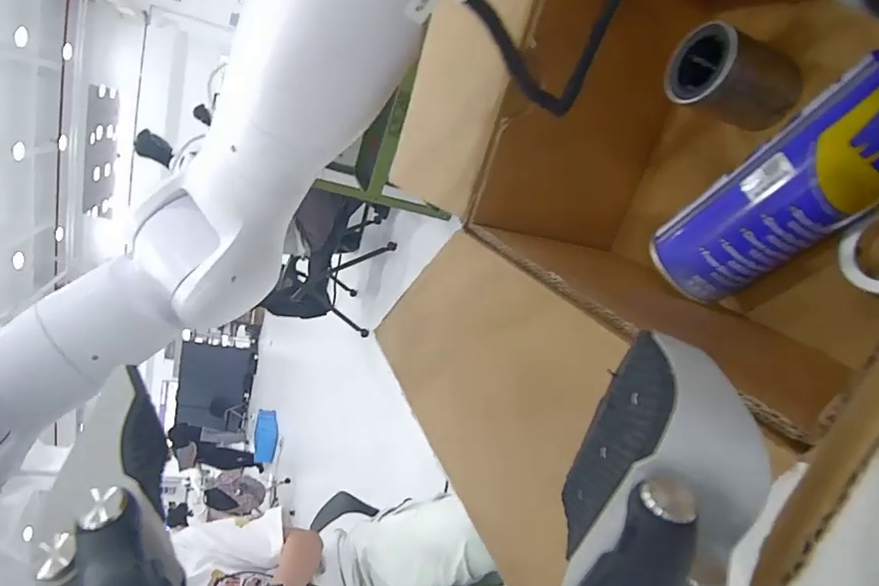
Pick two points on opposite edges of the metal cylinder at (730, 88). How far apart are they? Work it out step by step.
True size ≈ 4.8 cm
Opposite edges: (719, 117), (751, 37)
Apparent size = √((751 - 719)² + (117 - 37)²) = 86 px
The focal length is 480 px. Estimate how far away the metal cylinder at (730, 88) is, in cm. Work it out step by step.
Distance = focal length × true size / apparent size = 480 × 4.8 / 86 = 26.8 cm
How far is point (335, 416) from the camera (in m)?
3.208
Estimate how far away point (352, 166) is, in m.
1.884
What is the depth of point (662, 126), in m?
0.403
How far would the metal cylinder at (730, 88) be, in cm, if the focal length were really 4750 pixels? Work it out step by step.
Distance = focal length × true size / apparent size = 4750 × 4.8 / 86 = 265.1 cm
